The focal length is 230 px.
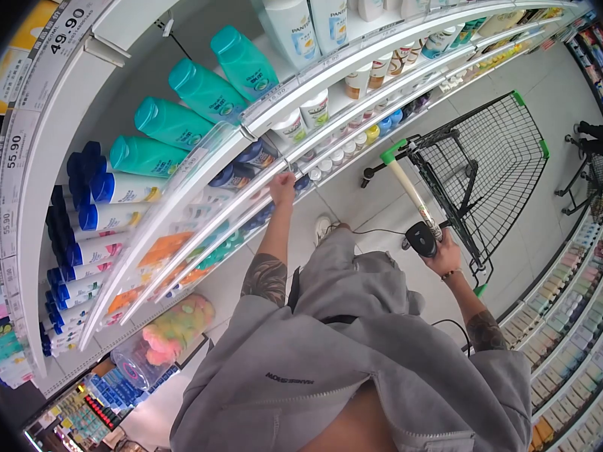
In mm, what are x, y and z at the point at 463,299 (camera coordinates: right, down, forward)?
(376, 173, 428)

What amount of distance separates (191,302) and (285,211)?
1.393 metres

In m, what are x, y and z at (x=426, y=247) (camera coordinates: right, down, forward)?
(0.307, 0.052, 0.514)

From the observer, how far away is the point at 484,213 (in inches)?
32.02

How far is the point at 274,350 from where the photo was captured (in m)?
0.273

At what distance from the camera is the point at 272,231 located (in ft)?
1.657

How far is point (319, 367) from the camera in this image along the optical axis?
0.860 feet

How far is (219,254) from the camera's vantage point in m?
1.298

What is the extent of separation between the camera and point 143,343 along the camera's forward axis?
1.111 m

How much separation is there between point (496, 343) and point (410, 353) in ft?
0.709

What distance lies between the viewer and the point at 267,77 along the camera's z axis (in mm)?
270

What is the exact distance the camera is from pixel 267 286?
392 mm

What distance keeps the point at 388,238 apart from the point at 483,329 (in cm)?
104.6

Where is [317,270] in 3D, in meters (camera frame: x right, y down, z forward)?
(0.042, 0.119, 0.619)

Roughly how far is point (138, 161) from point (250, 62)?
18.4cm

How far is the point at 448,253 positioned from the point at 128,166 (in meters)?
0.665

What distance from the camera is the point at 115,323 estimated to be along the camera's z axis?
30.92 inches
